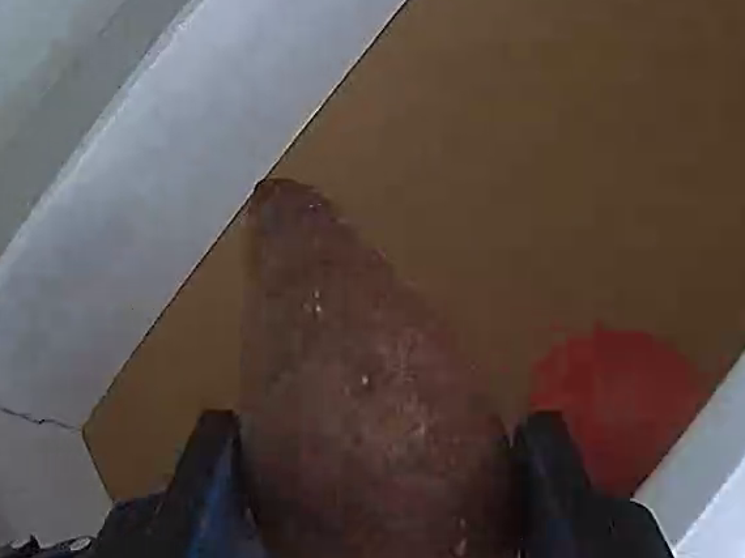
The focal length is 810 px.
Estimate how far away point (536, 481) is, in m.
0.101
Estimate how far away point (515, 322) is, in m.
0.307
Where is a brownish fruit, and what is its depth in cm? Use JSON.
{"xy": [380, 485], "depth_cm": 10.4}
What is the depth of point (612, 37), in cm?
34.0
